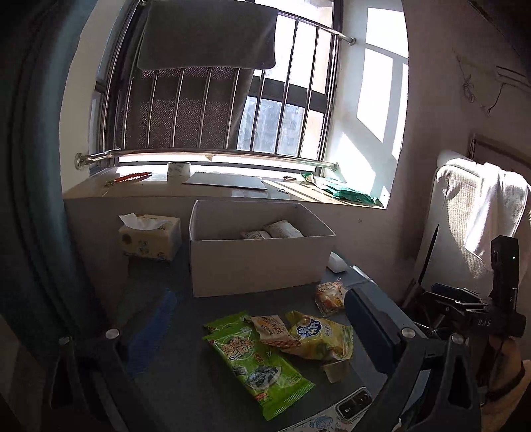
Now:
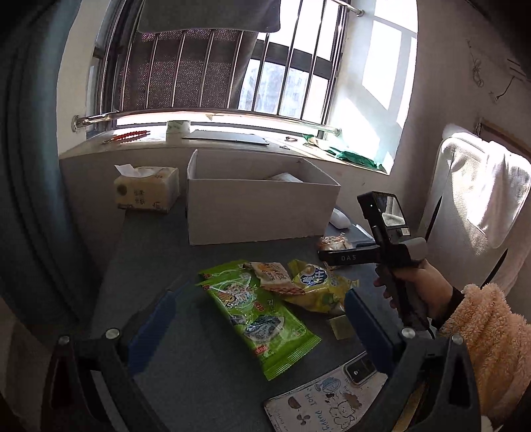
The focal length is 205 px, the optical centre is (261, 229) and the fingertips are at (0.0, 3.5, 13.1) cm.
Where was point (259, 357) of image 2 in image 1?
[259, 402]
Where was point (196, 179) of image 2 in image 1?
[197, 241]
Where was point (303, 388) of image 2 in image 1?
[298, 426]
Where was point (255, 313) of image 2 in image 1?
[255, 364]
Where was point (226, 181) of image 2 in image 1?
[226, 243]
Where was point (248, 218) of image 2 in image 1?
[248, 273]
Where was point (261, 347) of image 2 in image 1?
[261, 394]
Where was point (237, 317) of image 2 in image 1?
[239, 368]
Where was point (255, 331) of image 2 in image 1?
[255, 380]
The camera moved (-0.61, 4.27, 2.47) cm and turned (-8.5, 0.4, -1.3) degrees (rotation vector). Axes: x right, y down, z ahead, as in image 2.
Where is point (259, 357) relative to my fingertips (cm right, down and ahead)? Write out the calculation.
Match in image 1: (259, 402)
Lens distortion: too large to triangulate
Estimated depth ≈ 16.5 cm
Right of the camera ≈ -0.2 cm
Down from the camera ≈ 12.0 cm
From the fingertips = (right, down, depth) - fingertips = (-0.2, 12.0, 16.5) - (0.0, 3.5, 13.1) = (-0.2, 8.5, 3.4) cm
Is that point where the fingertips would close? no
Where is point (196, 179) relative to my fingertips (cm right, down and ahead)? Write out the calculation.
Match in image 1: (197, 241)
Lens distortion: too large to triangulate
Estimated depth ≈ 27.8 cm
Right of the camera ≈ -9.4 cm
Down from the camera ≈ -7.2 cm
From the fingertips = (right, down, depth) - fingertips = (-9.4, -7.2, 27.8) - (0.0, 3.5, 13.1) = (-9.4, -10.7, 14.7) cm
Is that point where the fingertips would close? no
